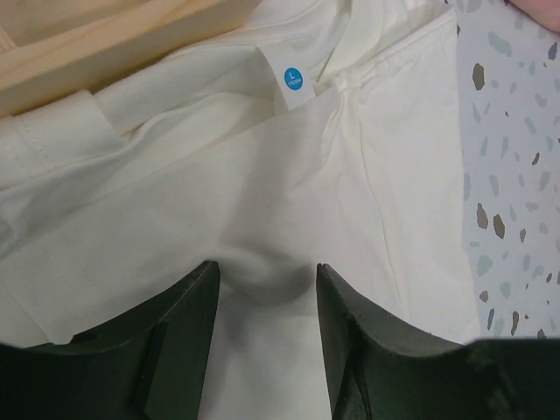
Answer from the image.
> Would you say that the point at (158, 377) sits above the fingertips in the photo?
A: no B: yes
A
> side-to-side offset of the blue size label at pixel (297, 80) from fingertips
1.3 cm right.
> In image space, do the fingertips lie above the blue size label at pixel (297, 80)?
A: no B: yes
A
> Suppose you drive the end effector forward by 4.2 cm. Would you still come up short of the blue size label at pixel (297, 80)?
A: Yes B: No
A
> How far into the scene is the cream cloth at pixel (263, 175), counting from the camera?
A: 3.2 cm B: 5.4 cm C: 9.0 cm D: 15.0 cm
D
